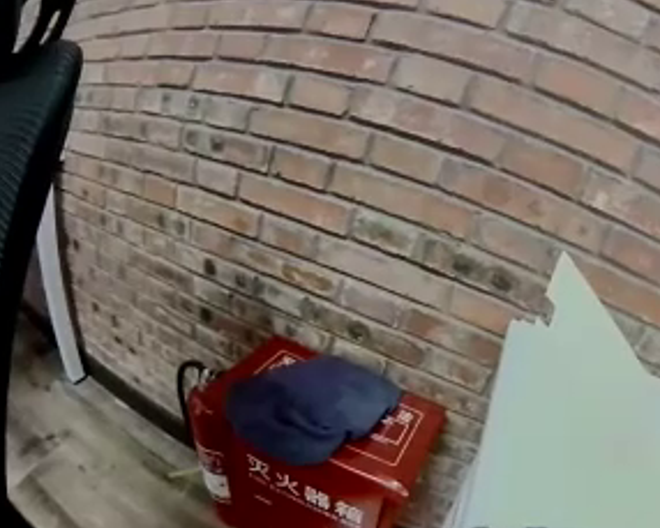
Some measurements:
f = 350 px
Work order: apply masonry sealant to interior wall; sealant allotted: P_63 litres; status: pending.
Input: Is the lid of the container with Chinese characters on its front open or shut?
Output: The lid is shut.
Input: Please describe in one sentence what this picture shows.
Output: The picture shows a red fire extinguisher box with a dark blue cloth item on top, standing against a brick wall beside a red extinguisher, with a pale panel to the right and part of a black chair to the left.
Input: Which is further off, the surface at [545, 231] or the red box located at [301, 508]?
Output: The red box located at [301, 508].
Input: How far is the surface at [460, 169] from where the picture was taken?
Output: ~0.480 m.
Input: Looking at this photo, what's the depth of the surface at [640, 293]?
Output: ~0.358 m.
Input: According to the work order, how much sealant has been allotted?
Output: The work order allots P_63 litres of sealant.
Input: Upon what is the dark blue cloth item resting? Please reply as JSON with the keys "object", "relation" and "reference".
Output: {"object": "dark blue cloth item", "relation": "on", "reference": "red box"}
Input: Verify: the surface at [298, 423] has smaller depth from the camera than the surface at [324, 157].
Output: Yes.
